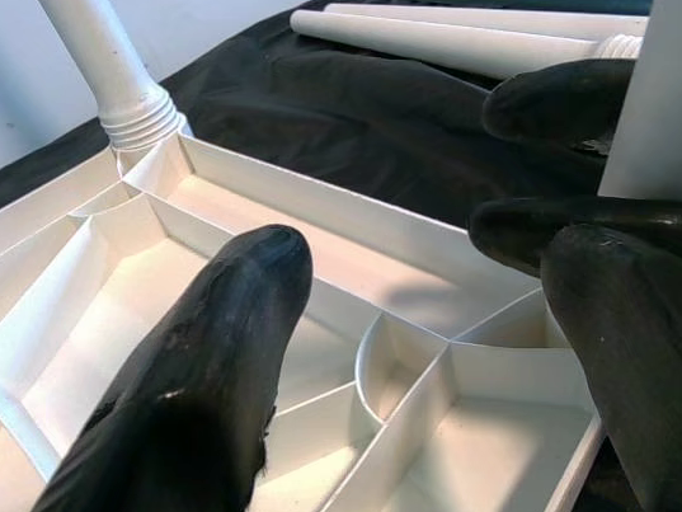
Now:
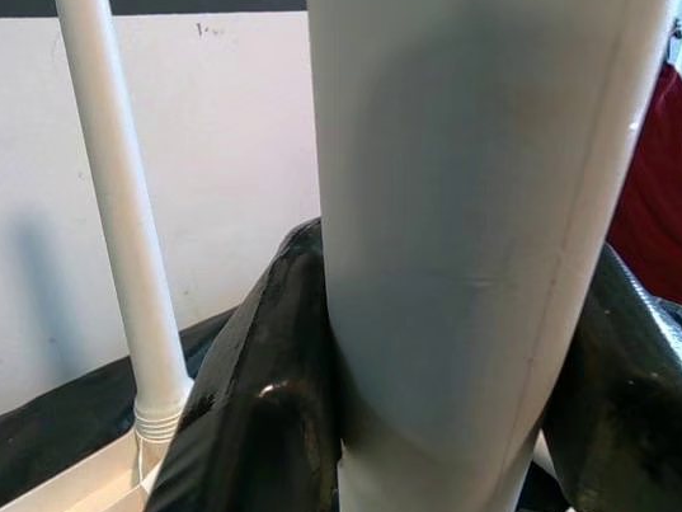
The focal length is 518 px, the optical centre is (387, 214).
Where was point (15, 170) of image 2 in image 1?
out of view
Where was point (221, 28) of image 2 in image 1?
out of view
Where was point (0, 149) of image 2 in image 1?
out of view
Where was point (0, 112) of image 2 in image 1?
out of view
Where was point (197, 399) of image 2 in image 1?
on the gripper
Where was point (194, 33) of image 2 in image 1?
out of view
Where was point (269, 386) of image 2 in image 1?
moved
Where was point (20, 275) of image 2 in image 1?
out of view
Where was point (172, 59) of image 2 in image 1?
out of view
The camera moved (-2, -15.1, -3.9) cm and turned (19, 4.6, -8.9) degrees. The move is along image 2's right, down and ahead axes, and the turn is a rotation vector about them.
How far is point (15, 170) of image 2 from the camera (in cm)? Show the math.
Match in image 1: out of view, so can't triangulate
Depth by eye ≈ 42.9 cm
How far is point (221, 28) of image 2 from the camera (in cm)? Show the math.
Match in image 1: out of view, so can't triangulate
Depth by eye ≈ 55.8 cm
